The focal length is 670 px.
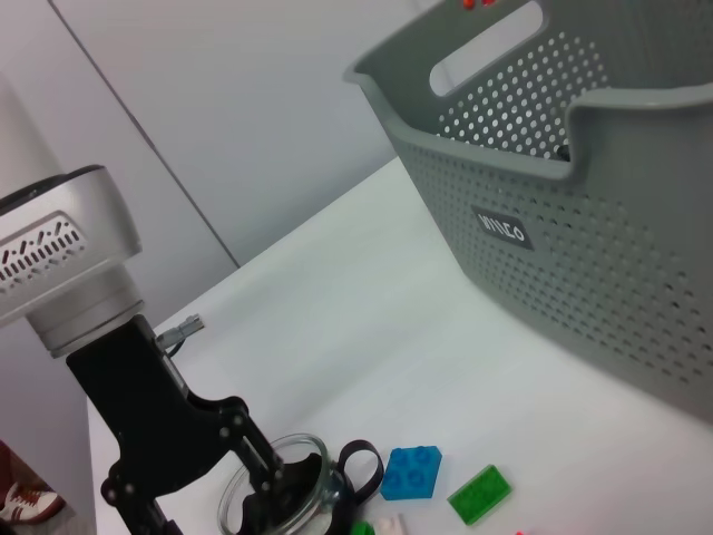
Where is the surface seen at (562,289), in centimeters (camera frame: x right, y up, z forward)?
(10.9, -1.0, 37.2)

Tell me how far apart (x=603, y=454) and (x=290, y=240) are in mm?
545

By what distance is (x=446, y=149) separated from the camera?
377 mm

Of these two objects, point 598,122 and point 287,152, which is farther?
point 287,152

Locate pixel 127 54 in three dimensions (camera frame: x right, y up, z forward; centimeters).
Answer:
(-26.7, 24.6, 77.1)

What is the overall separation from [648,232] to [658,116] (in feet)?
0.211

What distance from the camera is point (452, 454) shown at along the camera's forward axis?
1.352ft

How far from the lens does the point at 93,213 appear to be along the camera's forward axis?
33.9cm

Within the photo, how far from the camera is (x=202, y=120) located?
0.822 meters

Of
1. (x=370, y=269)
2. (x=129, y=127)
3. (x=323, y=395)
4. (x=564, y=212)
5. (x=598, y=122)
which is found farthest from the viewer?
(x=129, y=127)

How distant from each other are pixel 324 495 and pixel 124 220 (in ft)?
0.604

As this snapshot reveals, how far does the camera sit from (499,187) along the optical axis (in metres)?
0.355

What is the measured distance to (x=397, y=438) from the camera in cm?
44.8

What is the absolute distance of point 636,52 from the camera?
1.876ft

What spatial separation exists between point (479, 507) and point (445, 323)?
0.600ft

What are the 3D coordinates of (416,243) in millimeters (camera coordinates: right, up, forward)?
(52, 27, 658)

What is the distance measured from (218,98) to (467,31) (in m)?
0.386

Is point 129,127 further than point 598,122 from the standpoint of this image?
Yes

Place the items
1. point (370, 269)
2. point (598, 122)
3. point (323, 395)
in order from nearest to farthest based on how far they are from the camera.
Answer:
point (598, 122), point (323, 395), point (370, 269)

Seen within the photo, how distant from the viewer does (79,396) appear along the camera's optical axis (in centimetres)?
88.1

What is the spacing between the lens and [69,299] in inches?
13.62

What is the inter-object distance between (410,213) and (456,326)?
230 millimetres

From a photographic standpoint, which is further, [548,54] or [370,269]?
[370,269]
